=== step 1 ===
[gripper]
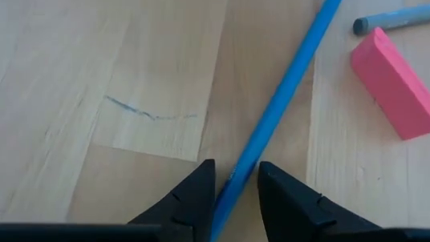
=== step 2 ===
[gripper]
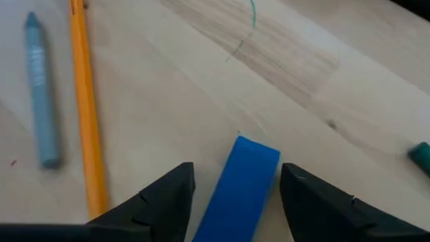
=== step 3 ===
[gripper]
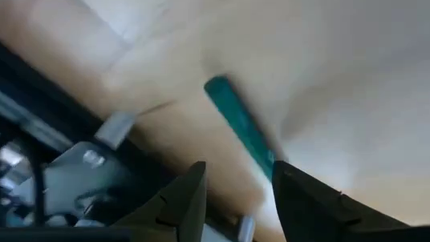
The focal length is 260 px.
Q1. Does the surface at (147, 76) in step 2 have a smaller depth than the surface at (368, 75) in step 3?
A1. No

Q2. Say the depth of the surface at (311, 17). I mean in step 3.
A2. 6.5 cm

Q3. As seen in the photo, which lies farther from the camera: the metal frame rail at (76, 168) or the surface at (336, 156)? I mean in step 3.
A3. The metal frame rail at (76, 168)

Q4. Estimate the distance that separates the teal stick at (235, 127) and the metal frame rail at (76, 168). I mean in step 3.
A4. 8.9 cm

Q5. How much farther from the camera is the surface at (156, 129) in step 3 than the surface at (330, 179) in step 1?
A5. 3.1 cm

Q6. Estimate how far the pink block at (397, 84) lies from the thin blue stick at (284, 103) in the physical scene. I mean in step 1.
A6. 4.5 cm

